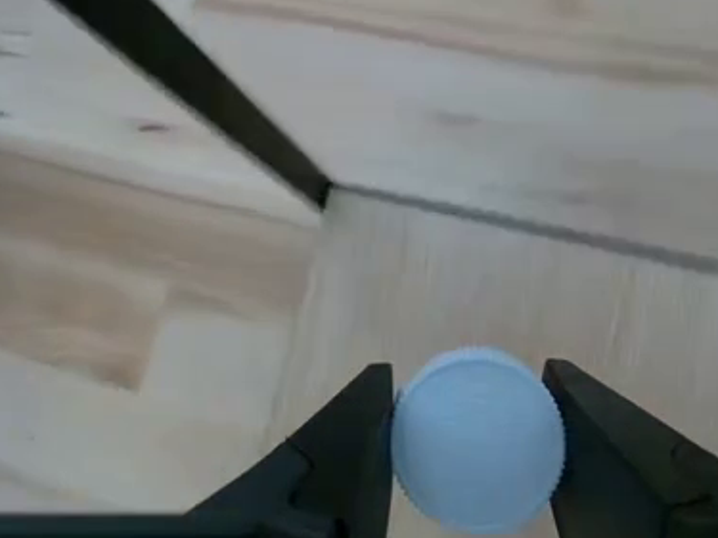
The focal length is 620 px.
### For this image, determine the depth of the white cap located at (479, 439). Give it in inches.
Approximately 3.5 inches

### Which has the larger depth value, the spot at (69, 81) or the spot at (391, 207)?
The spot at (69, 81)

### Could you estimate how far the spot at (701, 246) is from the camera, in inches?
Approximately 7.6 inches

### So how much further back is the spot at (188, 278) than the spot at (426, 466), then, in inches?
Approximately 6.0 inches

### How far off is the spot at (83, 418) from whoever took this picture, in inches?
Approximately 9.7 inches

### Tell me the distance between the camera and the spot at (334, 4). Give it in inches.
Approximately 9.5 inches

